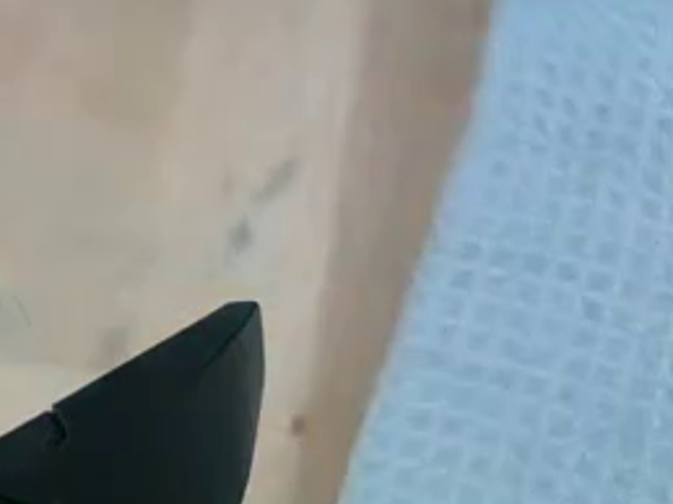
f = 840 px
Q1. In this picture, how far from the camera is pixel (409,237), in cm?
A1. 21.7 cm, roughly.

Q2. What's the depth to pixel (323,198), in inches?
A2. Roughly 8.7 in.

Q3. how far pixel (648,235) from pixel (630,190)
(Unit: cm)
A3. Estimated: 1.1 cm.

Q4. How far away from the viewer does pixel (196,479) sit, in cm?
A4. Approximately 8.6 cm.

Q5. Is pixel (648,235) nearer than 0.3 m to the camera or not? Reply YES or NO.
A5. YES

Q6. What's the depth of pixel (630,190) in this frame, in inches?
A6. The camera is 7.7 in from pixel (630,190).

